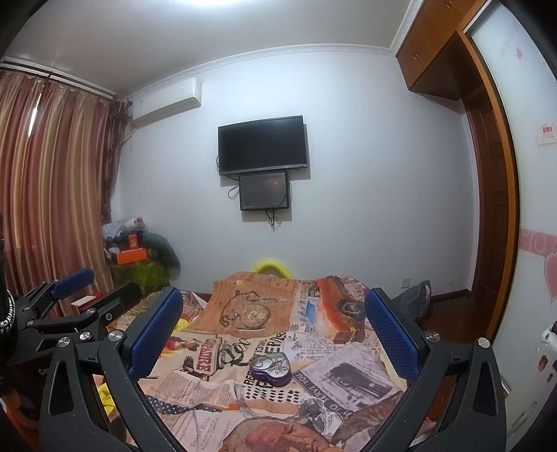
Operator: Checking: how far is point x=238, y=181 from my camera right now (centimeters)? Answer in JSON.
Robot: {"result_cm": 176}
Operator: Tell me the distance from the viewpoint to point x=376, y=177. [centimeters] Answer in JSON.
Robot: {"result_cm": 156}
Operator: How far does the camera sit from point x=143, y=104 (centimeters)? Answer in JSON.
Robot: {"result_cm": 171}
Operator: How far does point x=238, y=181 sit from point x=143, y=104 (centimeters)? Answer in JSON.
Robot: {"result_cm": 146}
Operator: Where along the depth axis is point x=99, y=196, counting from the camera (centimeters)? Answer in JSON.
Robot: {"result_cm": 165}
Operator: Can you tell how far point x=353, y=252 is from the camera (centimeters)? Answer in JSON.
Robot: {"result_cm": 167}
